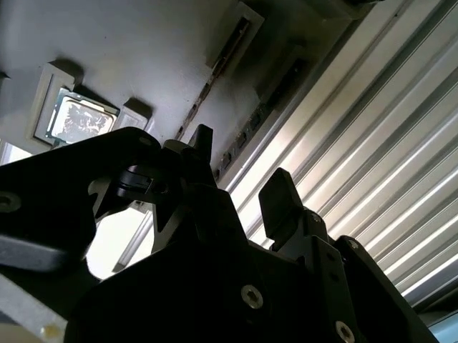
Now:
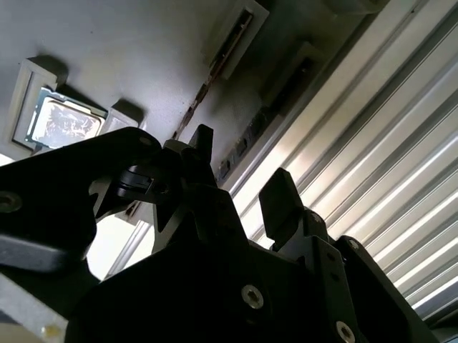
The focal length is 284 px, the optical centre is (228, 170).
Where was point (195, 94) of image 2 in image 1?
[199, 93]
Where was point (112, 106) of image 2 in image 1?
[124, 104]
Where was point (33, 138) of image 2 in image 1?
[53, 134]
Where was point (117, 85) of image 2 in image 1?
[127, 85]
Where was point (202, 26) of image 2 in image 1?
[204, 31]
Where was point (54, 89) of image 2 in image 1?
[72, 89]
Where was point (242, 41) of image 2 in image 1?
[240, 44]
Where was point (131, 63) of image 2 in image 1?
[140, 65]
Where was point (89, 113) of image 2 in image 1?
[102, 111]
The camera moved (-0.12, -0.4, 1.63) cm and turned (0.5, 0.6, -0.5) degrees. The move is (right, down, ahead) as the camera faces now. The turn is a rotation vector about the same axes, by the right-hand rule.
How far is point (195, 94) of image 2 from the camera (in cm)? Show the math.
In image 1: (199, 93)
Lens distortion: small
Corrected for the turn = (199, 93) rotated by (-0.5, -0.6, 0.5) degrees = (197, 95)
Shift in x = 197 - 195 = 2 px, too small to triangulate
Estimated depth ≈ 16.3 cm
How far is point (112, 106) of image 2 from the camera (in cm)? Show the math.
In image 1: (124, 104)
Lens distortion: small
Corrected for the turn = (124, 104) rotated by (-0.5, -0.6, 0.5) degrees = (121, 105)
Shift in x = 121 - 112 = 9 px, too small to triangulate
Estimated depth ≈ 15.7 cm
